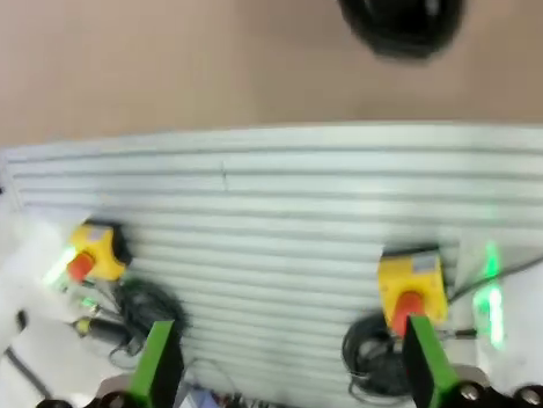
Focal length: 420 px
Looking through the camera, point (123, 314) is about 72.8 cm away.
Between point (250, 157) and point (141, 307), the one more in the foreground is point (250, 157).
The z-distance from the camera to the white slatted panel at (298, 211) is 52.6 cm.
